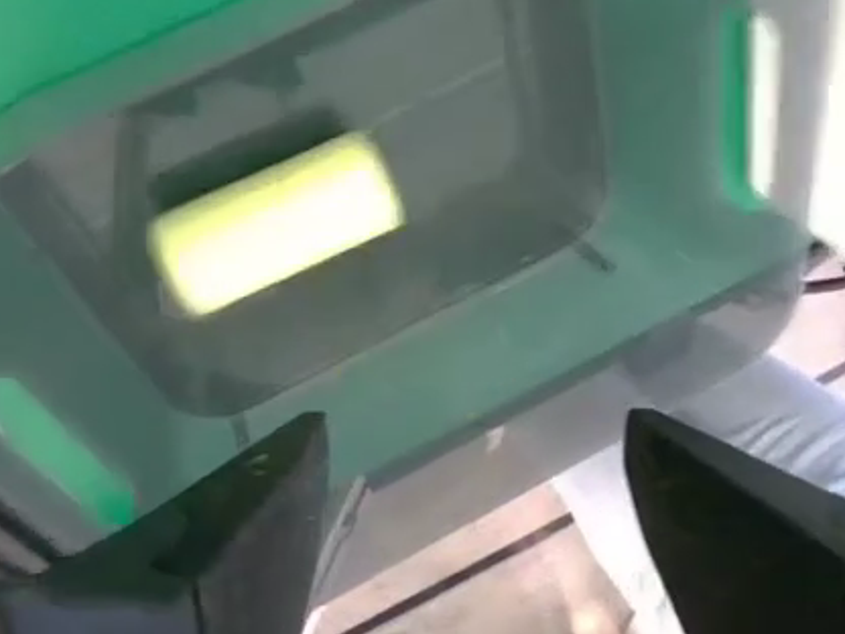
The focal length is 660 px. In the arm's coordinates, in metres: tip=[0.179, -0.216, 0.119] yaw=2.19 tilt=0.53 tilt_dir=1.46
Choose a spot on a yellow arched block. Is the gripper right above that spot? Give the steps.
Yellow arched block: pixel (236, 240)
Spot straight below the gripper: (315, 200)
Gap right in the image ≈ -0.022 m
Gap up in the image ≈ -0.007 m
Image right, in the arm's axes = (cos(yaw), sin(yaw)) = (cos(2.19), sin(2.19)) = (-0.580, 0.814)
Image up, in the arm's axes = (-sin(yaw), cos(yaw)) = (-0.814, -0.580)
Move = gap right · image right + gap up · image up = -0.022 · (-0.580, 0.814) + (-0.007) · (-0.814, -0.580) = (0.018, -0.014) m
New position = tip + move = (0.179, -0.216) + (0.018, -0.014) = (0.197, -0.230) m
Distance to move = √(0.018² + (-0.014)²) = 0.023 m
Lined up (within 0.02 m)? 0.023 ≥ 0.02, so no
